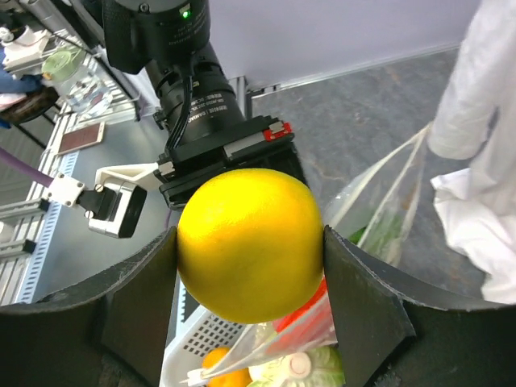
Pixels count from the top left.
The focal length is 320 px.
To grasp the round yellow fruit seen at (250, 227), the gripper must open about 0.063 m.
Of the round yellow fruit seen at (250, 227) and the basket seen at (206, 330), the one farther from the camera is the basket.
